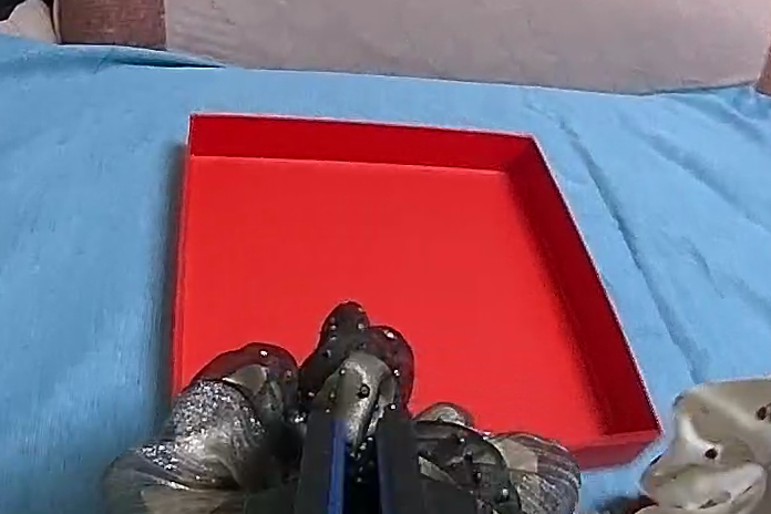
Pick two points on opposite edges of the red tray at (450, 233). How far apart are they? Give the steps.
Actual size ≈ 24.3 cm
Edges: (178, 268), (609, 304)
Size in the image = √((609 − 178)² + (304 − 268)²) = 433 px
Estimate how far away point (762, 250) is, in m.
0.474
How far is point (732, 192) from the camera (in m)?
0.518
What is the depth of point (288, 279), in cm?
37.5
